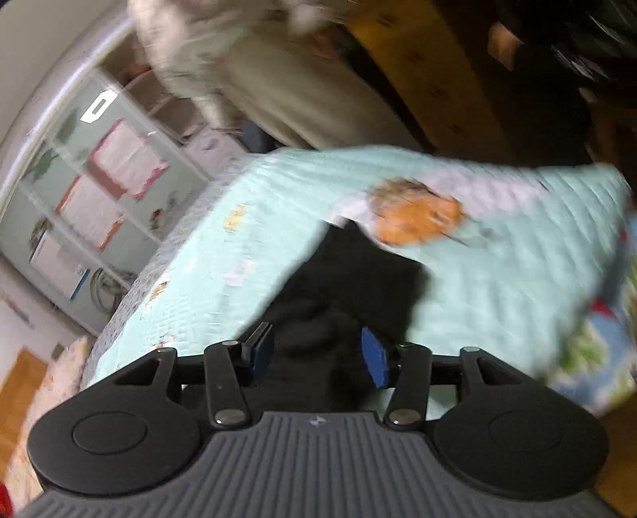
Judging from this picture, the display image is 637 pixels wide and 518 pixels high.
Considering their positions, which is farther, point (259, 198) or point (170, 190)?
point (170, 190)

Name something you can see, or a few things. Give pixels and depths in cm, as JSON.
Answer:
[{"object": "shelves", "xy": [92, 191], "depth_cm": 207.4}]

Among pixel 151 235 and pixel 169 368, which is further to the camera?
pixel 151 235

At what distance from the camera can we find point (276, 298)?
245mm

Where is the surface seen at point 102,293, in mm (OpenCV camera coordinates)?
(-2186, 328, 2383)

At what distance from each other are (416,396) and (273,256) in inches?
9.82

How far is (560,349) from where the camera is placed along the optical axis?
0.096 m

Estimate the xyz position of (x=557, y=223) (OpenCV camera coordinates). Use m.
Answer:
(0.121, -0.019, 0.114)

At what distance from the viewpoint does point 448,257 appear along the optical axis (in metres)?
0.153

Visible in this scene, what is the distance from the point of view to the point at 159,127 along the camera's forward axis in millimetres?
2166

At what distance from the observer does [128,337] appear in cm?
64.3

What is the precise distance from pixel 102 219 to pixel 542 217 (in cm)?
300.6

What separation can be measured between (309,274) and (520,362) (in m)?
0.167

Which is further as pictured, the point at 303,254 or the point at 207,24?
the point at 207,24

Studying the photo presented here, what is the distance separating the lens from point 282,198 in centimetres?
40.0

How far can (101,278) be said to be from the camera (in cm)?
234.5

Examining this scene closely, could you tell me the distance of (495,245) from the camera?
0.442 feet

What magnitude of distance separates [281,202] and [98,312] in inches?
120.82
